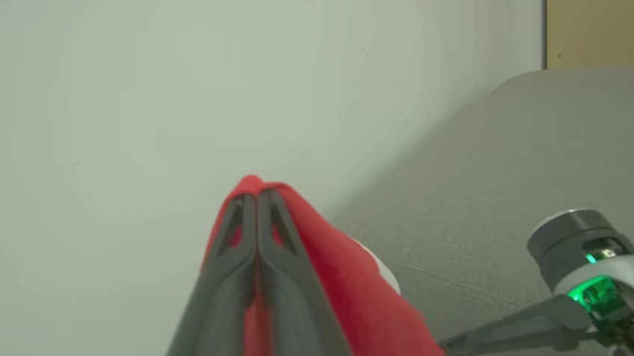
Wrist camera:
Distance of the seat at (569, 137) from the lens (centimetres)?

75.0

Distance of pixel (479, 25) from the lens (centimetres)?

123.3

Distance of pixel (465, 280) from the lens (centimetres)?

53.2

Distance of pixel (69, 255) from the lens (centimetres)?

46.5

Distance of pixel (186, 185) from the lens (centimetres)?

57.7

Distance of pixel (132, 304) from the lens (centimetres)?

54.9

